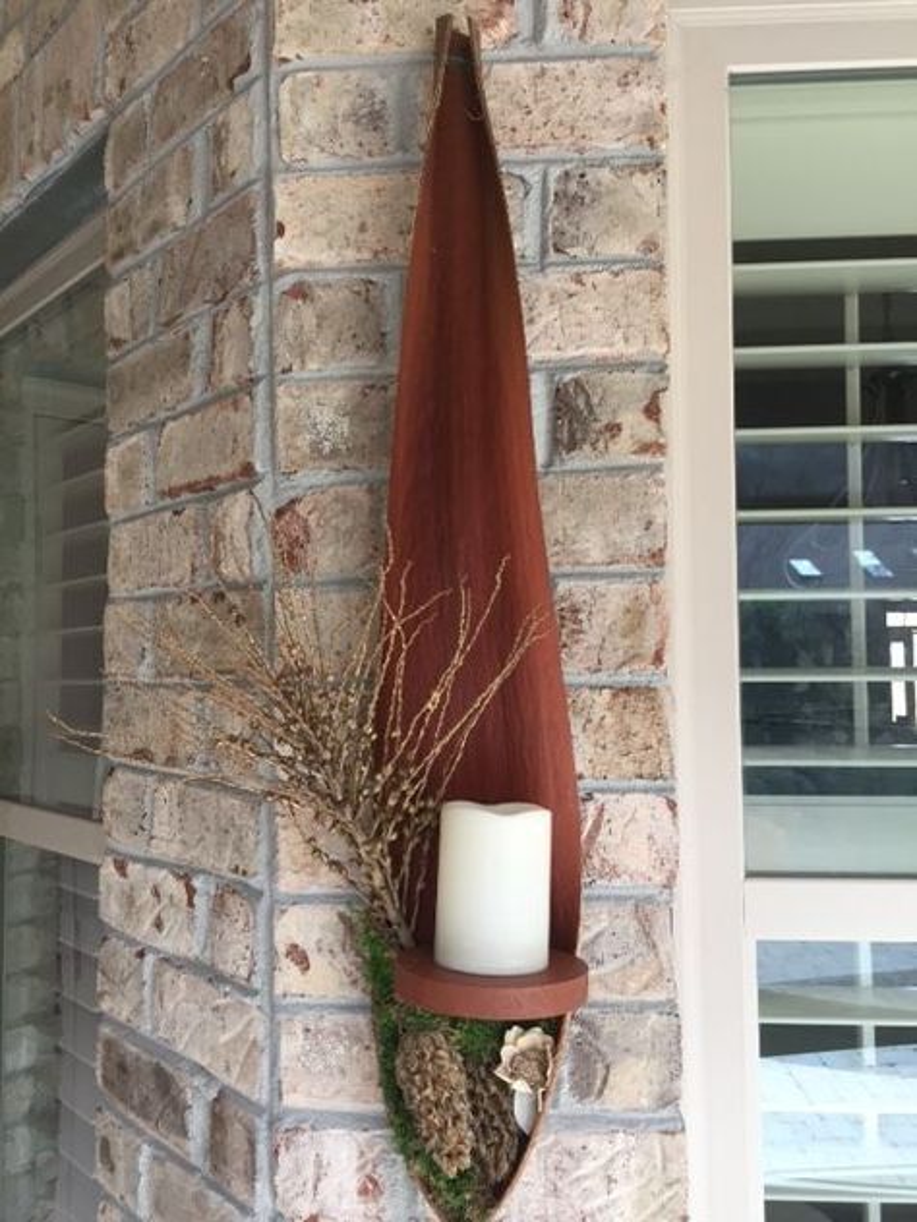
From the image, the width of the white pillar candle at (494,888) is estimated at 7.2 centimetres.
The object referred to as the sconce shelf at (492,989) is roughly 12.2 centimetres long.
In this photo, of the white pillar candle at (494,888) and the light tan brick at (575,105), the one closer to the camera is the white pillar candle.
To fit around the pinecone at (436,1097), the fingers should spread 4.2 centimetres.
